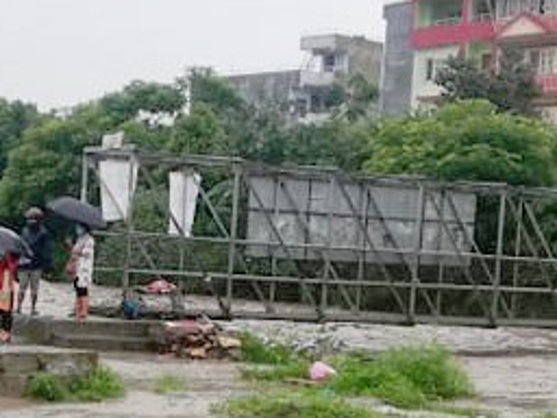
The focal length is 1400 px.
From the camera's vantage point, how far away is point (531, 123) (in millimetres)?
41368

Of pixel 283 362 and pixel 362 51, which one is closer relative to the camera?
pixel 283 362

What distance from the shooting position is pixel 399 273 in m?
27.6

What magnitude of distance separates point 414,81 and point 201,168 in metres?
42.2

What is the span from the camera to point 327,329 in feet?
94.5

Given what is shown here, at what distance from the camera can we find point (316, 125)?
2018 inches

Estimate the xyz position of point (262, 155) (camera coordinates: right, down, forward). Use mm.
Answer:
(-604, -1853, 49331)

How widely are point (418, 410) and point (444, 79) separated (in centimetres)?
3640

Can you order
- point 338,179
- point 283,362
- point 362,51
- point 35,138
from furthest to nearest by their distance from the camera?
point 362,51, point 35,138, point 338,179, point 283,362

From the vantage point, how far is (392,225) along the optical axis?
24725mm

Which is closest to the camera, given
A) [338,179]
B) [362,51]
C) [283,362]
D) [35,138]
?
[283,362]

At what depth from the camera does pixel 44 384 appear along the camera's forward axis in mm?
13185

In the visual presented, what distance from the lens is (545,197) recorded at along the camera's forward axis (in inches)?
1018

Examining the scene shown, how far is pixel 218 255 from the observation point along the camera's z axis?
1078 inches

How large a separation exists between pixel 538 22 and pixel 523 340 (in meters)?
28.1

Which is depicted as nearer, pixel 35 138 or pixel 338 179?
pixel 338 179

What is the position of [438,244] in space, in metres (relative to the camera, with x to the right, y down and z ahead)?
(2.81, 0.65, 25.17)

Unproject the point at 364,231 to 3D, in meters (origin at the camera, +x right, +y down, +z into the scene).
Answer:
(1.43, 0.39, 23.89)

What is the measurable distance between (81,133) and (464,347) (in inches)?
1147

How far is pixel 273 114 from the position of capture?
51.9 m

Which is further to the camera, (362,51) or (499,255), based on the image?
(362,51)

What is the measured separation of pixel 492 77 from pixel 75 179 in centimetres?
1577

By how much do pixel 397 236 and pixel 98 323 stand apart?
22.6 feet
